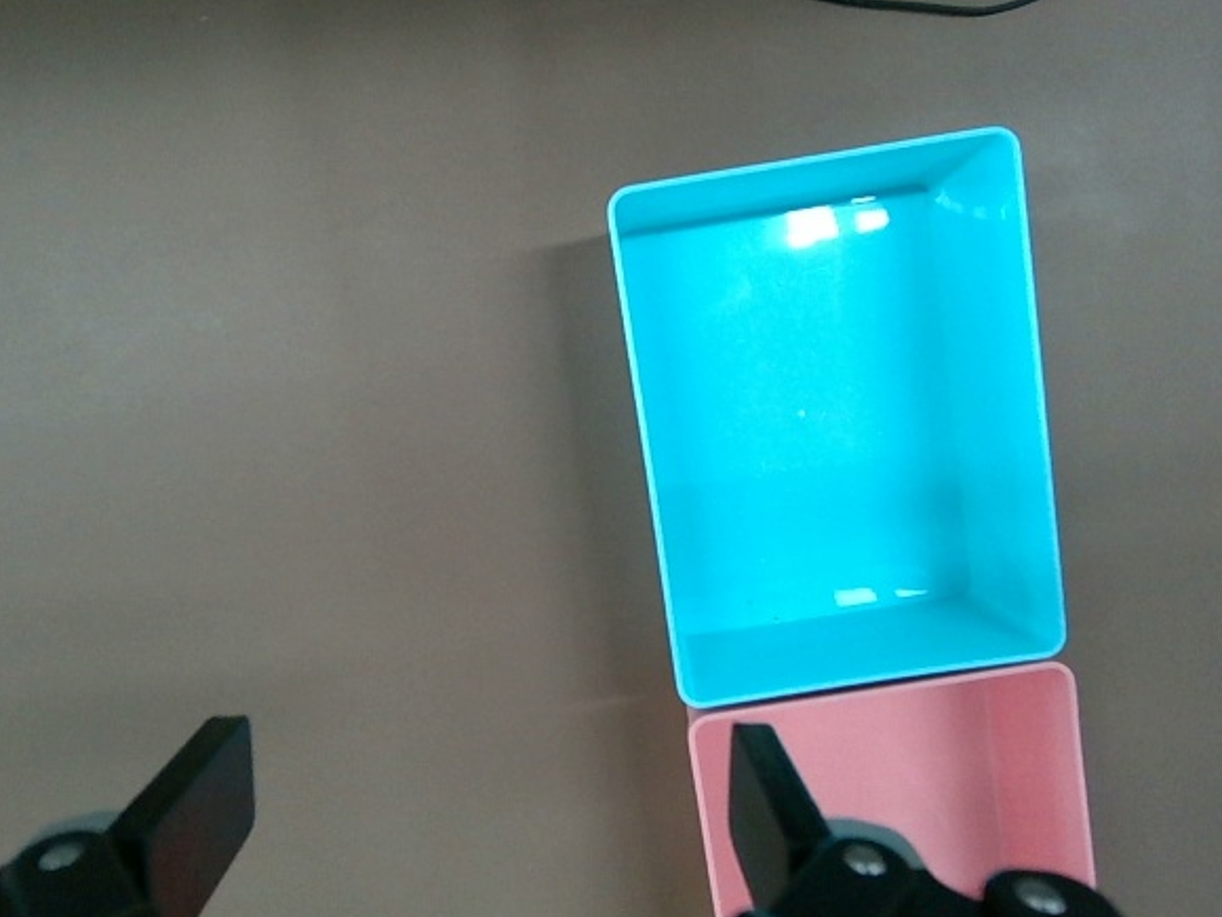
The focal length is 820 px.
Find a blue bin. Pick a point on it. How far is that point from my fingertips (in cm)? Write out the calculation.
Where the fingertips would meet: at (499, 741), depth: about 16.4 cm
Blue bin: at (831, 308), depth: about 57.4 cm
Forward = object depth - fingertip depth = 57.4 - 16.4 = 41.0 cm
Right of the fingertips: about 20.7 cm
Down from the fingertips: about -15.5 cm
Total distance = sqrt(forward^2 + right^2 + down^2) = sqrt(41.0^2 + 20.7^2 + (-15.5)^2) = 48.5 cm
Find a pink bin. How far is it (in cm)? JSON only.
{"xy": [961, 762], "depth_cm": 60.0}
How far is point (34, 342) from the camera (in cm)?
59.1
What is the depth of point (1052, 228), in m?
0.565
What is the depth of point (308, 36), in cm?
56.6
